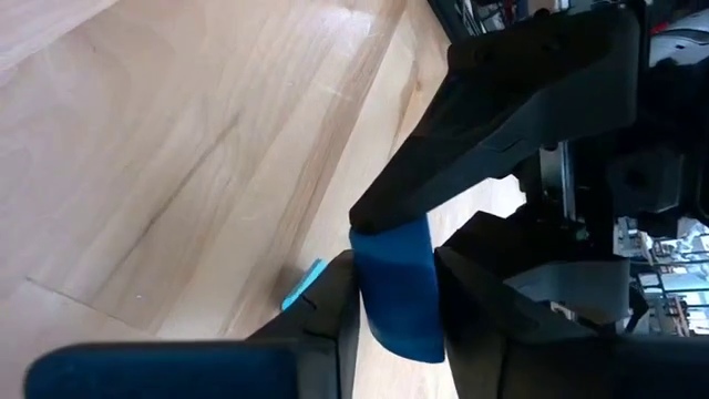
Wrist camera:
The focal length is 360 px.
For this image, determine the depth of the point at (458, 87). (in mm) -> Close to 124 millimeters.
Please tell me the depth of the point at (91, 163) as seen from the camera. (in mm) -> It's 136 millimeters away.
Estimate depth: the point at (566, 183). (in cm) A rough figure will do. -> Roughly 13 centimeters.
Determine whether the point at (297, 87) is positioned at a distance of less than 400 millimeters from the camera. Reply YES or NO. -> YES
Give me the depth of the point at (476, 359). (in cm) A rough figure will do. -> About 8 centimeters.
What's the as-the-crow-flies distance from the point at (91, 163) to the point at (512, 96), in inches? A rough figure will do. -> About 6 inches apart.
